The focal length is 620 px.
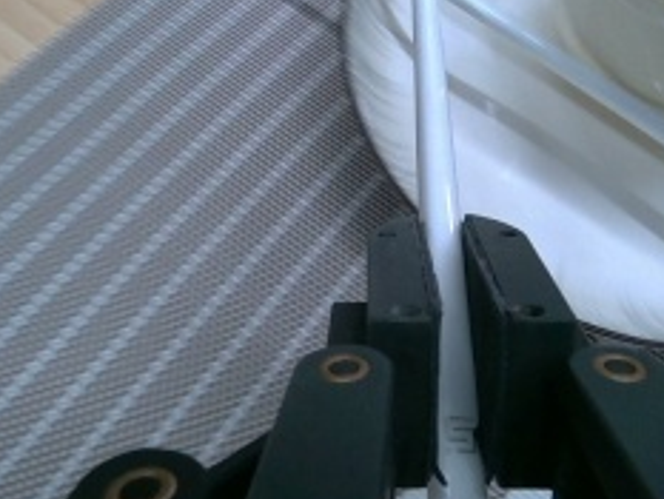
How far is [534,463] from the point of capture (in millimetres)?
78

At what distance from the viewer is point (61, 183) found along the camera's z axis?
0.623 ft

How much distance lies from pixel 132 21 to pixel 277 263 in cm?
10.0

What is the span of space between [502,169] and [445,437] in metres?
0.12

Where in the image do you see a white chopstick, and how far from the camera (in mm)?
[428, 135], 124 mm

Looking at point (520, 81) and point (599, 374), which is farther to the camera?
point (520, 81)

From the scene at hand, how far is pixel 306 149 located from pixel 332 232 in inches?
1.14

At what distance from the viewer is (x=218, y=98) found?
202mm

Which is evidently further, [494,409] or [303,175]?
[303,175]

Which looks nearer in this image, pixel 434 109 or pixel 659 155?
pixel 434 109

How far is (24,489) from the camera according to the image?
161mm

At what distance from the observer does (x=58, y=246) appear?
183 millimetres

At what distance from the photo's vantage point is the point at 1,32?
0.21m

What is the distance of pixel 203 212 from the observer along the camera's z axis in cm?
18.8

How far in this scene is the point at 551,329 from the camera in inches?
2.93

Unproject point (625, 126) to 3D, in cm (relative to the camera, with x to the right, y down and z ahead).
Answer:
(9.6, -4.0, 19.4)

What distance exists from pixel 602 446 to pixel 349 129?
0.499ft

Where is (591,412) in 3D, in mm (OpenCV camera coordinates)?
(28, 17, 64)

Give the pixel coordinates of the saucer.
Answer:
[525, 215]
